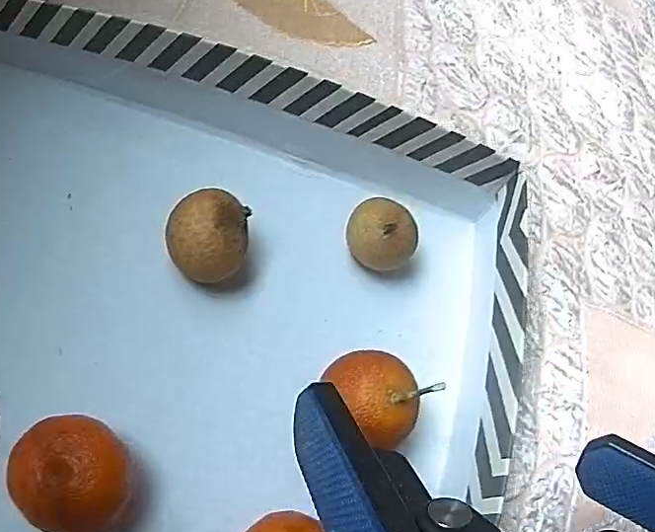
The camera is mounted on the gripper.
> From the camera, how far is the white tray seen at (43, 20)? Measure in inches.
7.2 in
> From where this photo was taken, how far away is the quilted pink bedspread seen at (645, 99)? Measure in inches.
13.0 in
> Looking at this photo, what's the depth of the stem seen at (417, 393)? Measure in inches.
6.8 in
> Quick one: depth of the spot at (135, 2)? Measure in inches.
9.5 in
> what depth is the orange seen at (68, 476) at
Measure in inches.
5.2 in
